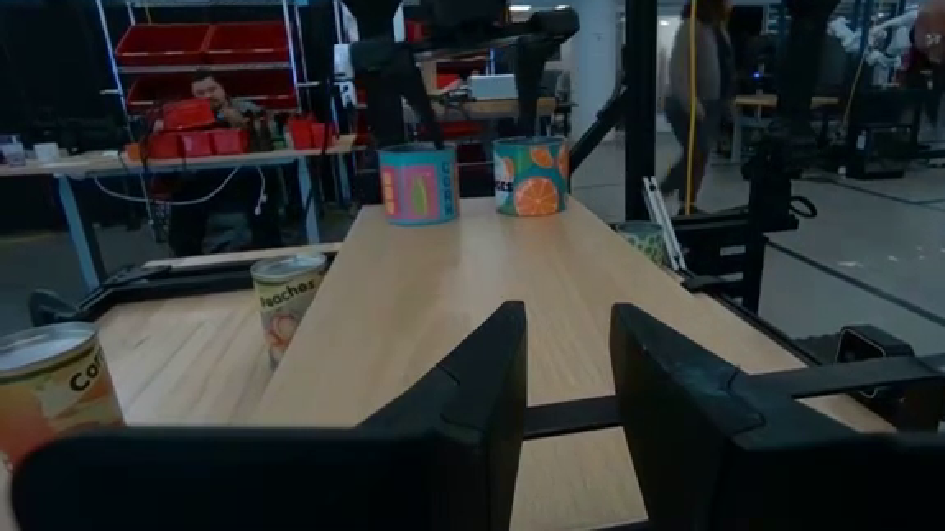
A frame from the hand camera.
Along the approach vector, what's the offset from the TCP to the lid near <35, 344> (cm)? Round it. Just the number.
22
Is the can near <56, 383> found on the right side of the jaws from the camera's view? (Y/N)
N
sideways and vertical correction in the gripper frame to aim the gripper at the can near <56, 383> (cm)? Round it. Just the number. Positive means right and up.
(-32, -15)
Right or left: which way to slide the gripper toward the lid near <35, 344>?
left
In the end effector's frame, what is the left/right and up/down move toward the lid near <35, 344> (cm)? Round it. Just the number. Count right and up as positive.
(-35, -14)
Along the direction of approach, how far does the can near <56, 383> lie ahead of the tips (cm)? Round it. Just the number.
20
